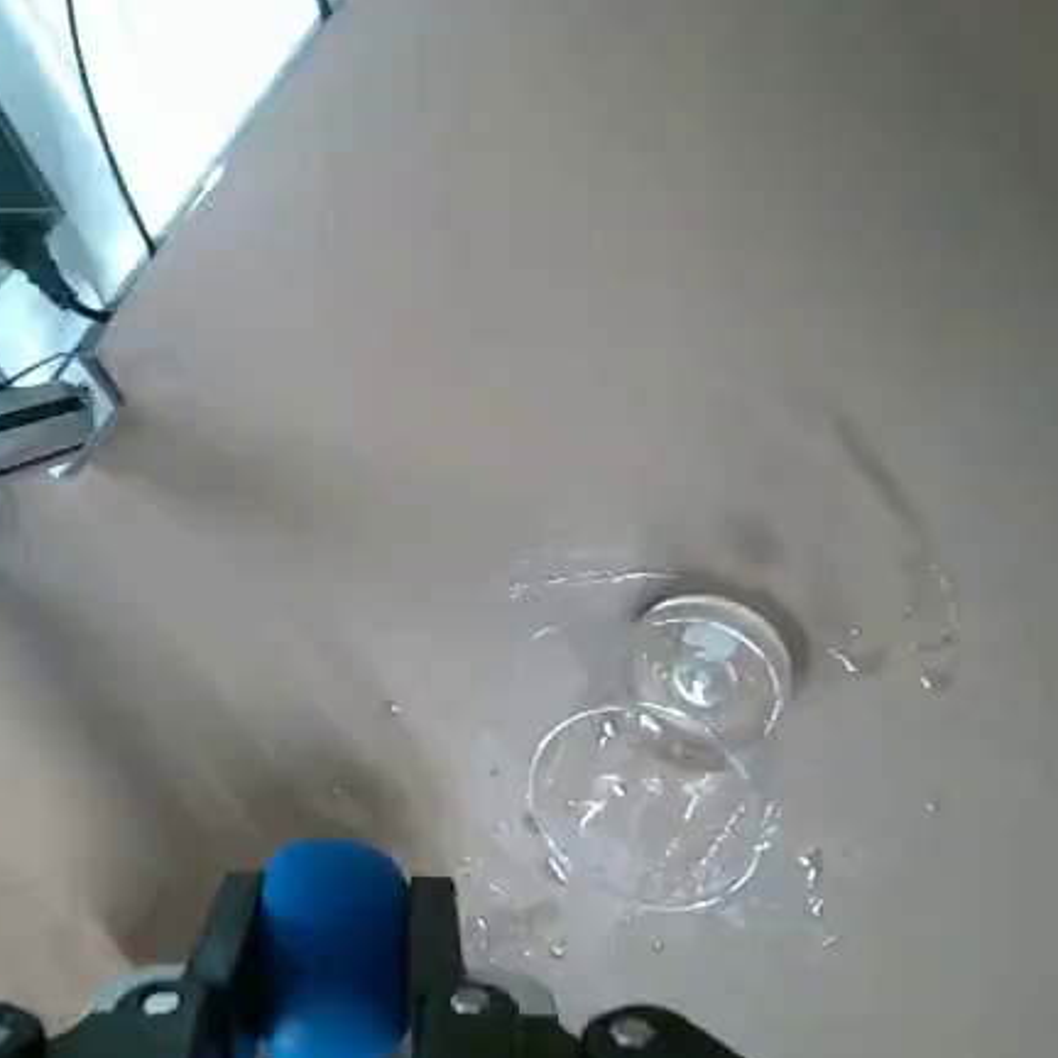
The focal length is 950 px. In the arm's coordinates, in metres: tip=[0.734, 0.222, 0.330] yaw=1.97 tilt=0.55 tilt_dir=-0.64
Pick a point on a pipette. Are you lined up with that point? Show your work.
Pipette: at (331, 941)
Spot straight below the gripper: (718, 465)
Error right in the image ~ 0.009 m, after correcting for the viewing angle (in raw pixels, the point is left of the landing spot)
Error up in the image ~ 0.014 m, after correcting for the viewing angle (in raw pixels, the point is below the landing spot)
Image right, in the arm's axes = (cos(yaw), sin(yaw)) = (cos(1.97), sin(1.97)) = (-0.389, 0.921)
Image up, in the arm's axes = (-sin(yaw), cos(yaw)) = (-0.921, -0.389)
Move = error right * image right + error up * image up = 0.009 * (-0.389, 0.921) + 0.014 * (-0.921, -0.389) = (-0.016, 0.003) m
Goal = tip + move = (0.734, 0.222) + (-0.016, 0.003) = (0.718, 0.225) m
Length of the move = sqrt((-0.016)**2 + 0.003**2) = 0.016 m
Lined up (within 0.02 m)? 0.016 < 0.02, so yes
